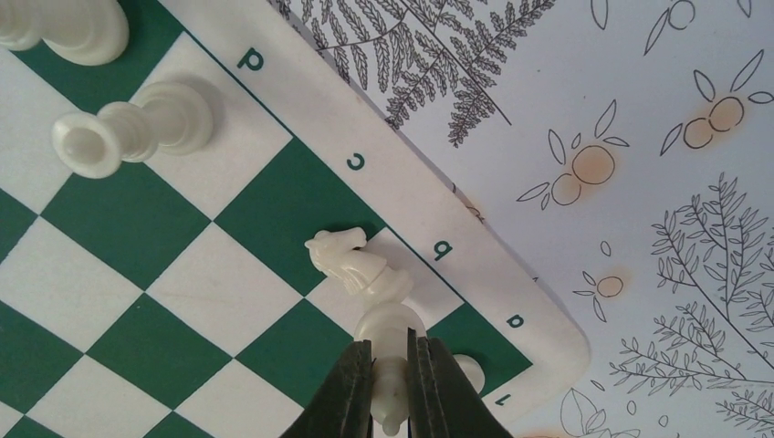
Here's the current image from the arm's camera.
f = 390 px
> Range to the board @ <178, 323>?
The board @ <178, 323> sits about 13 cm away.
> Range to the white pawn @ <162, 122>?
The white pawn @ <162, 122> sits about 9 cm away.
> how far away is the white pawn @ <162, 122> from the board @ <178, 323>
They're about 7 cm apart.
